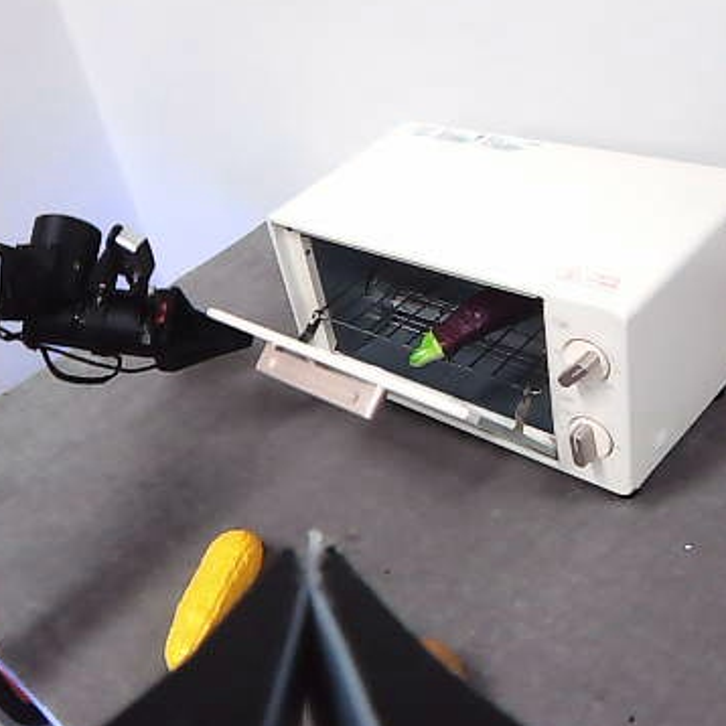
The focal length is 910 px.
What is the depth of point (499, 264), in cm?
68.1
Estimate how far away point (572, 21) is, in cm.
89.1
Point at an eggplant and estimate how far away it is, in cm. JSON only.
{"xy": [459, 331], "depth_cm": 73.9}
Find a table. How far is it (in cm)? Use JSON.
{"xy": [702, 578], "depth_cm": 67.4}
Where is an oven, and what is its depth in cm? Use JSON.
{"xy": [601, 234], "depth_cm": 68.3}
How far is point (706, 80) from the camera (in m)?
0.840
